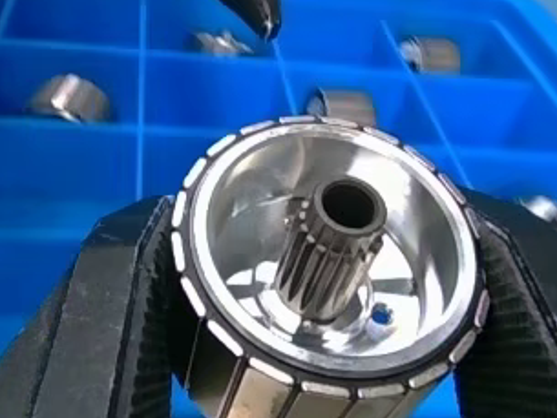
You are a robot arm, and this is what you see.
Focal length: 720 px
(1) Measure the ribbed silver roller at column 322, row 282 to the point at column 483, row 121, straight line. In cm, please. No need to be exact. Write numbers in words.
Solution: Twenty-three centimetres.
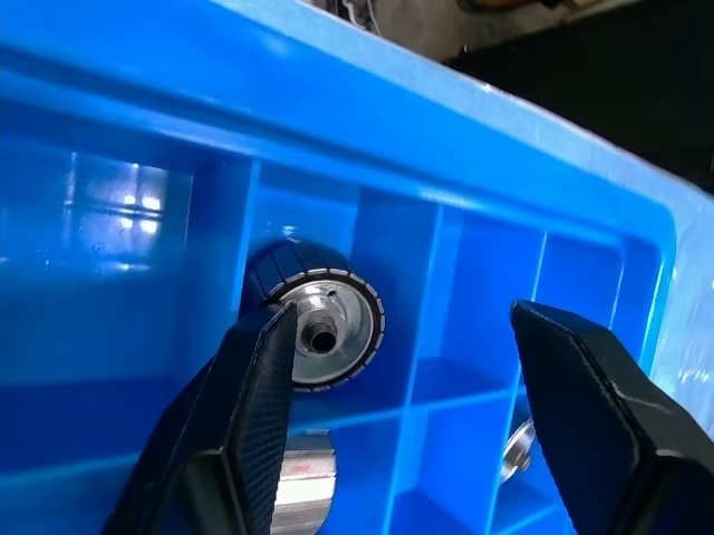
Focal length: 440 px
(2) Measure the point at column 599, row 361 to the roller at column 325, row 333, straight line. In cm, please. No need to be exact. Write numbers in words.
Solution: Six centimetres.
